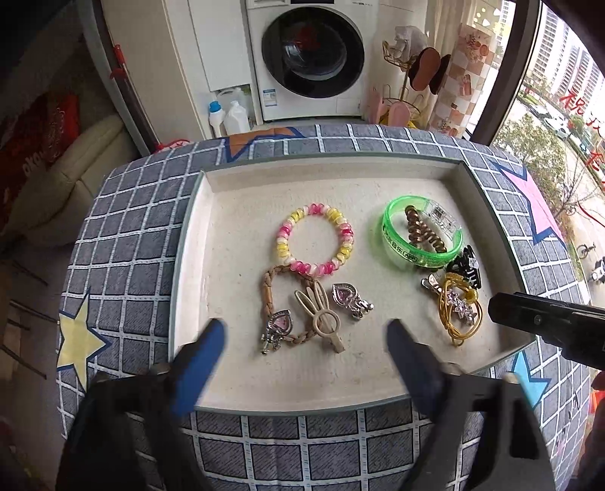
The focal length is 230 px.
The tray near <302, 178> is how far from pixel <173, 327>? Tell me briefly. Somewhere around 183 mm.
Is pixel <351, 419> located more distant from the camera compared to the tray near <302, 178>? no
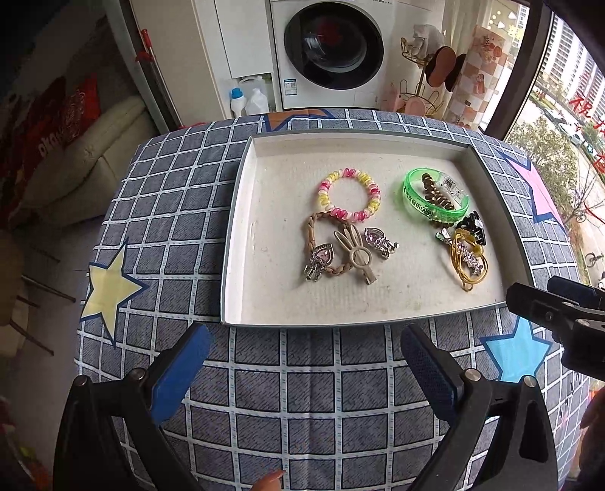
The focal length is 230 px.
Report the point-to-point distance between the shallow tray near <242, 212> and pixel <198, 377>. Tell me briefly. The distance is about 158 mm.
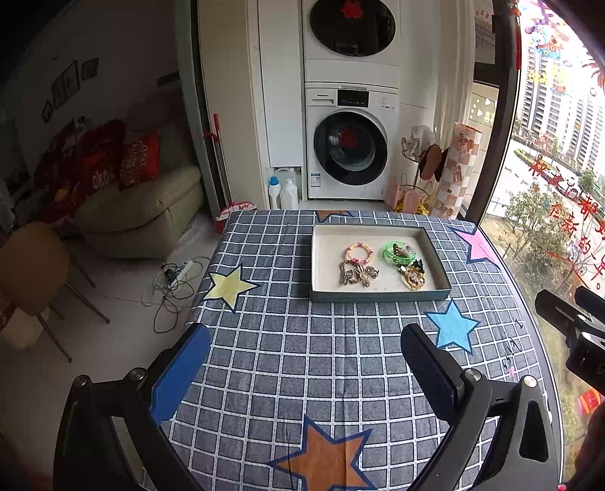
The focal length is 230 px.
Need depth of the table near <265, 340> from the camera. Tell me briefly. Close to 392 mm.
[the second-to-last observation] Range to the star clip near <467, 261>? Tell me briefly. The star clip near <467, 261> sits about 189 mm away.
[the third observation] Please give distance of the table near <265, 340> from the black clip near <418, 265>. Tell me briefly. approx 361 mm
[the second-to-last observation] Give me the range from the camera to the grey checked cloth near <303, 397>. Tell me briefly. It's 161 mm away.
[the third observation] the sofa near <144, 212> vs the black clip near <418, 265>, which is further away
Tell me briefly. The sofa.
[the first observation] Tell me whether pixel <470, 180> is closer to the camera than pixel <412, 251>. no
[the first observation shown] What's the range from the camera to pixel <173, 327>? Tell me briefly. Its depth is about 140 mm.
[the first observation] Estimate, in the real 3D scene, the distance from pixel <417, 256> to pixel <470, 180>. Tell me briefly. Somewhere around 134 mm.
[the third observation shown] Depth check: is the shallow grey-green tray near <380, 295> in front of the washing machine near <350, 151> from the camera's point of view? yes
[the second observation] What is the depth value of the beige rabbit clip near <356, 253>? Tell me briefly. It's about 199 mm away.
